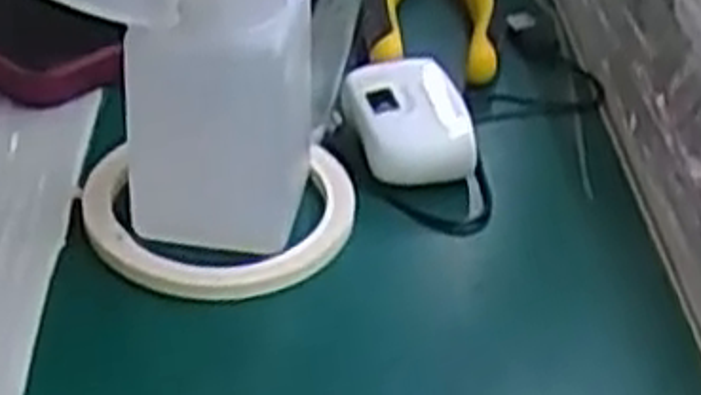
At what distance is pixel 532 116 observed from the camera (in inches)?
20.04

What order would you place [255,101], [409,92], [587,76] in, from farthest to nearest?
[587,76]
[409,92]
[255,101]

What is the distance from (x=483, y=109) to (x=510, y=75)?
0.97 inches

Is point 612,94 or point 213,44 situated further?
point 612,94

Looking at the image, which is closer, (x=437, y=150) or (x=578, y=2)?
(x=437, y=150)

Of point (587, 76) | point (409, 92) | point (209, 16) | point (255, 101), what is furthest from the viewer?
point (587, 76)

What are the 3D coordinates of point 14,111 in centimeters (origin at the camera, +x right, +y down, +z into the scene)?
(-12.7, -3.3, 49.5)

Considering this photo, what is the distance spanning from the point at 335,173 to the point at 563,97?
4.34 inches

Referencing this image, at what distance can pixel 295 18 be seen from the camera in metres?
0.407

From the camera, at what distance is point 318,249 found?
1.411 ft

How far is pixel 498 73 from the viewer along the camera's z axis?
1.720ft

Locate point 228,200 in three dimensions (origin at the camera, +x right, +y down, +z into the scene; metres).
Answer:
(-0.044, 0.001, 0.476)

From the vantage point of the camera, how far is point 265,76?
0.406m

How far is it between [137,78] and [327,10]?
0.176 m

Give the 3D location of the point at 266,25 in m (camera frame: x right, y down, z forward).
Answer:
(-0.025, -0.052, 0.389)

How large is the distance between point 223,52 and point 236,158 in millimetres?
70

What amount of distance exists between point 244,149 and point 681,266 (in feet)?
0.513

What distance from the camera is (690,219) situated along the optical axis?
0.449 metres

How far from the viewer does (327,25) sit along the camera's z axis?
21.79 inches

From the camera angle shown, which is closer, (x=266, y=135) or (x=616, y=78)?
(x=266, y=135)

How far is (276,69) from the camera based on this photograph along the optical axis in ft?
1.329

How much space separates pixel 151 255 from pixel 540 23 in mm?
228

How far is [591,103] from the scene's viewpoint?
1.704 ft
